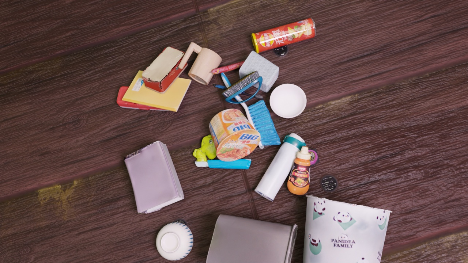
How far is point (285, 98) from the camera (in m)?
1.08
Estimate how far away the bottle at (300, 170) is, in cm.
103.4
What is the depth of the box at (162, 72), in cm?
117.1
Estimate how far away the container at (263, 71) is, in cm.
114.6
